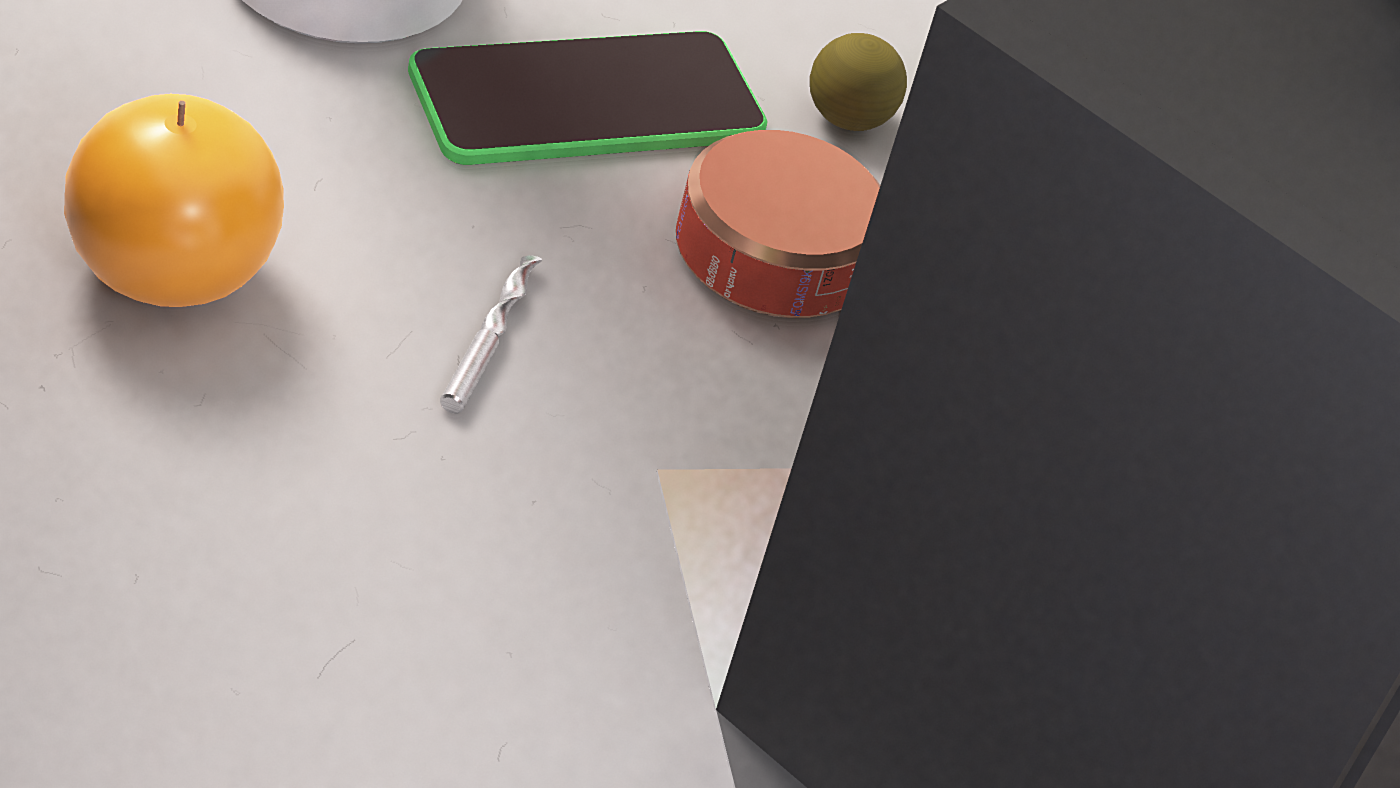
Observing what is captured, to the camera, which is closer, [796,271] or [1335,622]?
[1335,622]

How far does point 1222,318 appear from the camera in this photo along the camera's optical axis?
0.71 meters

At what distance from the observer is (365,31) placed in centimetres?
115.9

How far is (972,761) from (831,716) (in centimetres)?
5.9

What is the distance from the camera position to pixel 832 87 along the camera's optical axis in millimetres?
1165

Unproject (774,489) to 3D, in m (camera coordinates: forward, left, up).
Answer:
(1.022, -0.028, -0.036)

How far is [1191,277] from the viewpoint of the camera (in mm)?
710

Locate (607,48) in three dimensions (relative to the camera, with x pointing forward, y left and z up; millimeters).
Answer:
(1186, 41, 152)

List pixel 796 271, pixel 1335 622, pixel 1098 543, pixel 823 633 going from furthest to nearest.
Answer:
pixel 796 271, pixel 823 633, pixel 1098 543, pixel 1335 622

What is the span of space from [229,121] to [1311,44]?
1.405 feet

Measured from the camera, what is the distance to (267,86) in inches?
44.71

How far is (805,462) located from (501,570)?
0.539 ft

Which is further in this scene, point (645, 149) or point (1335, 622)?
point (645, 149)

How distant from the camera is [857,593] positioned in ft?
2.82

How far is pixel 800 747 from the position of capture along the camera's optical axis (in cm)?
91.6

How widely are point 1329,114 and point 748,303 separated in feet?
1.28

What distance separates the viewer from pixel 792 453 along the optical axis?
3.413ft
